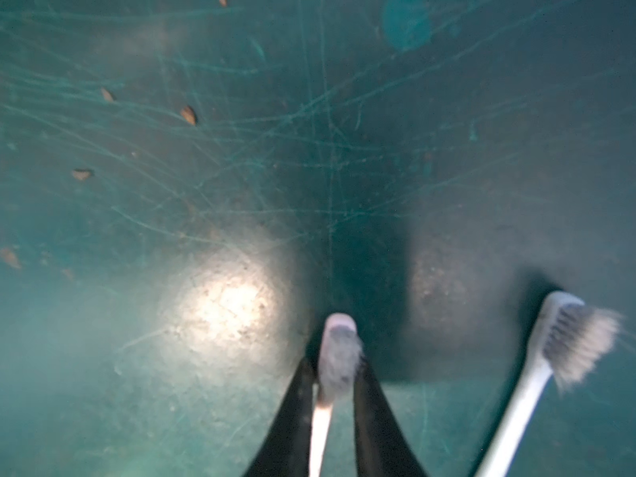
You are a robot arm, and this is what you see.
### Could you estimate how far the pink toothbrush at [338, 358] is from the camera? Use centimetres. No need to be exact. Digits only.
8

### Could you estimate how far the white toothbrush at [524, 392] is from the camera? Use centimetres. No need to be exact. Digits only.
9

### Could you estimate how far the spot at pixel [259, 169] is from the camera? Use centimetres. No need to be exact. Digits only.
8

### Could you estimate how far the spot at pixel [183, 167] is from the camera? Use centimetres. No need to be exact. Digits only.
8

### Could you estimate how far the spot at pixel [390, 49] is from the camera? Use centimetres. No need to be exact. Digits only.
7

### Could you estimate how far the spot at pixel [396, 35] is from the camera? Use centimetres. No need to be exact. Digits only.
7

